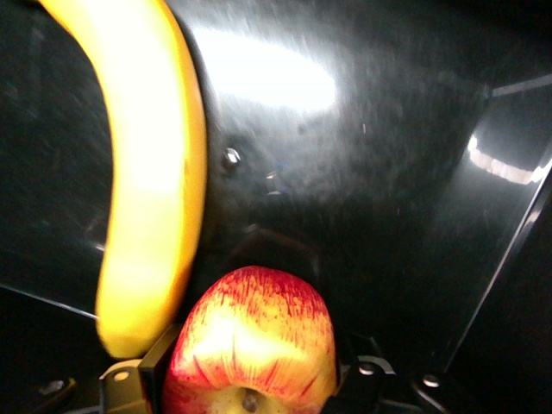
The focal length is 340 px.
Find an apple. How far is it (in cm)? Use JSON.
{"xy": [251, 345], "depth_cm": 10.8}
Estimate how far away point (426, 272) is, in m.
0.175
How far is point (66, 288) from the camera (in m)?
0.183
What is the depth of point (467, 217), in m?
0.169
